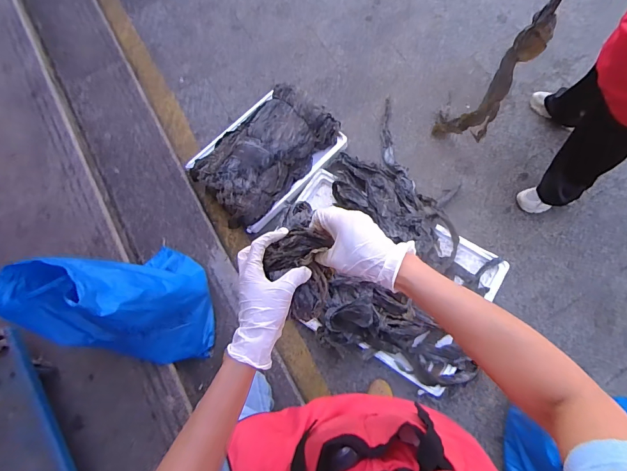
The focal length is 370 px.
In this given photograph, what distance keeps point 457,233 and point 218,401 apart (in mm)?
1360

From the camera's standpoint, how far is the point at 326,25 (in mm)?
1934

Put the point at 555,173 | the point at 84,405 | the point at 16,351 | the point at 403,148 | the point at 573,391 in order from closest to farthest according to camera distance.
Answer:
the point at 573,391
the point at 16,351
the point at 84,405
the point at 555,173
the point at 403,148

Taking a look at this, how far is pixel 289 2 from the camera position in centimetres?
198.3

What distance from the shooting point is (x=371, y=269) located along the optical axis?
1.407 ft

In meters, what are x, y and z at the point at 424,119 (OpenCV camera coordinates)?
(0.531, -0.550, 1.742)

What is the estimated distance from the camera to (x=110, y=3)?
6.694 feet

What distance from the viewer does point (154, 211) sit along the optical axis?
1.57 meters

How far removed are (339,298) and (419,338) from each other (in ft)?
1.12

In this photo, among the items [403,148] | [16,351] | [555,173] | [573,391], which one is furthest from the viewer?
[403,148]

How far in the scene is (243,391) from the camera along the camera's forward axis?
433mm

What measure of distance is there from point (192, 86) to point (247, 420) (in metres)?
1.63

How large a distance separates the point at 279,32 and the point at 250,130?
698 millimetres

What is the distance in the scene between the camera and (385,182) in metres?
1.59

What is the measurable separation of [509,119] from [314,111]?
92.5cm

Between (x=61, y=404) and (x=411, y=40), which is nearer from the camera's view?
(x=61, y=404)

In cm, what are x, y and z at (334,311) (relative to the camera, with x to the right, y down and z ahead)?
(8.4, 28.9, 140.5)

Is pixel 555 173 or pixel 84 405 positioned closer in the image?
pixel 84 405

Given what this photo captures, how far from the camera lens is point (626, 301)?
1446 mm

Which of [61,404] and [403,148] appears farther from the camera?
[403,148]

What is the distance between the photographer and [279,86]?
1.66 m

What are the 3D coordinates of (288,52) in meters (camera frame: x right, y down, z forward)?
(-0.121, -0.927, 1.905)

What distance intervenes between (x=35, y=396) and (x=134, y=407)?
0.28 metres
